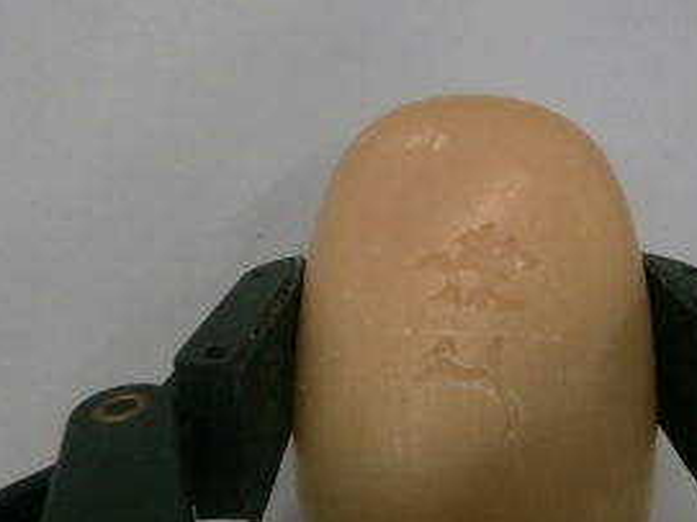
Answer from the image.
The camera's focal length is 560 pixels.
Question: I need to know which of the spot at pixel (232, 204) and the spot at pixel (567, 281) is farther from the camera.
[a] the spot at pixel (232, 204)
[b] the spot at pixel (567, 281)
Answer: [a]

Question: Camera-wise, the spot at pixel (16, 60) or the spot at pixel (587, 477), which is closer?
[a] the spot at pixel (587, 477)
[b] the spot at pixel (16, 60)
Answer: [a]

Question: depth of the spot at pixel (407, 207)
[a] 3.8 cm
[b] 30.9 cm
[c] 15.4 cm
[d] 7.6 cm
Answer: [d]

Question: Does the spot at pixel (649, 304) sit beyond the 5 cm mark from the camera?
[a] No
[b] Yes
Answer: [b]

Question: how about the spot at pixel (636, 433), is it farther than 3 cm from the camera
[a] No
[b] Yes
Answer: [b]

